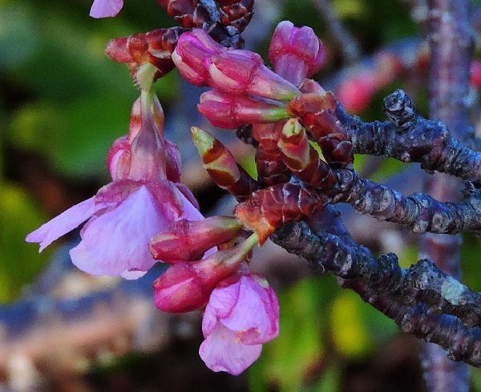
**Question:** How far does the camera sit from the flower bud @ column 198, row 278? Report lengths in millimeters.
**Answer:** That's 174 mm.

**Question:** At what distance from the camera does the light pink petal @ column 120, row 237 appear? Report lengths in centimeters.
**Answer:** Depth: 17.8 cm.

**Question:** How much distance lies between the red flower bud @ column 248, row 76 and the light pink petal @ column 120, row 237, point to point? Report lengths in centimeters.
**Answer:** Looks like 3.1 cm.

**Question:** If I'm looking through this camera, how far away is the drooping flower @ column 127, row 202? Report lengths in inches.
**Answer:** The drooping flower @ column 127, row 202 sits about 7.3 in away.

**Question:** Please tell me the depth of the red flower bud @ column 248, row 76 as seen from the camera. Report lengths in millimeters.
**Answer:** The depth is 173 mm.

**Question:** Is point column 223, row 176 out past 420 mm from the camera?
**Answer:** No

